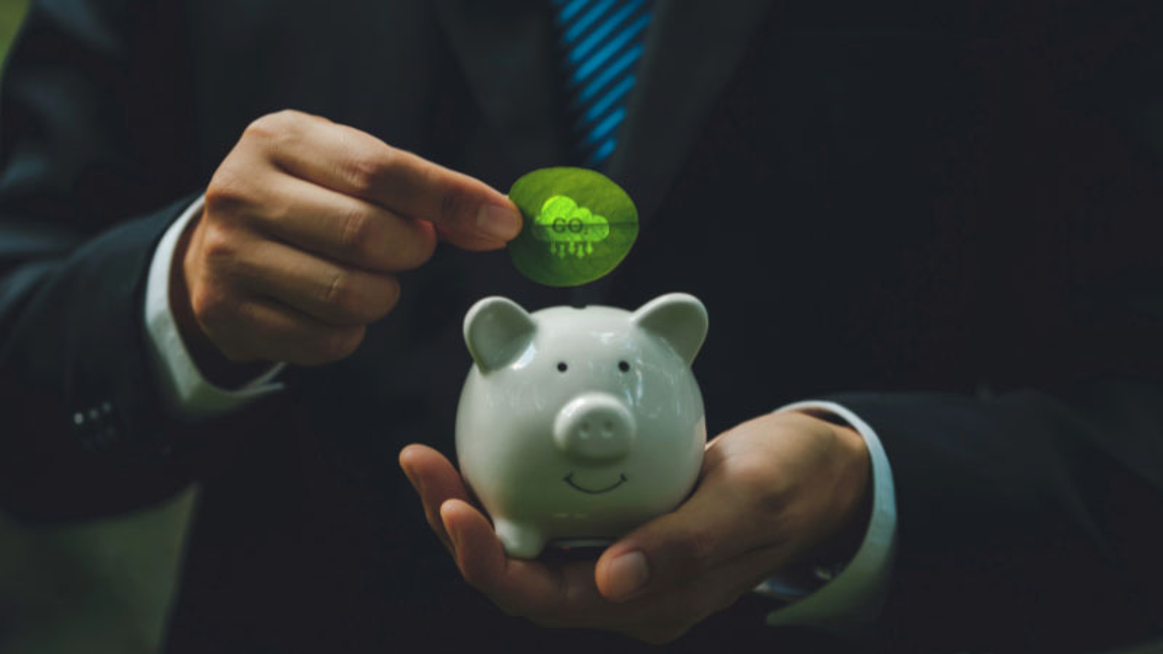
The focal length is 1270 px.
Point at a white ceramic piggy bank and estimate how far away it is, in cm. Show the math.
Position in the image: (579, 419)
Edges: (486, 509), (701, 303)
Size in the image = sqrt((701 - 486)**2 + (509 - 303)**2) = 298 px
Actual size ~ 9.4 cm
Depth = focal length * actual size / size in the image = 1270 * 9.4 / 298 = 40.1 cm
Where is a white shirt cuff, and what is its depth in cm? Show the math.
Position in the image: (862, 567)
Edges: (833, 628), (871, 428)
Size in the image = sqrt((871 - 833)**2 + (628 - 428)**2) = 204 px
Actual size ~ 7.4 cm
Depth = focal length * actual size / size in the image = 1270 * 7.4 / 204 = 46.1 cm
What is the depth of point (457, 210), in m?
0.386
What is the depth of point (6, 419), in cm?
55.4
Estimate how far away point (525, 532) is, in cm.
40.6
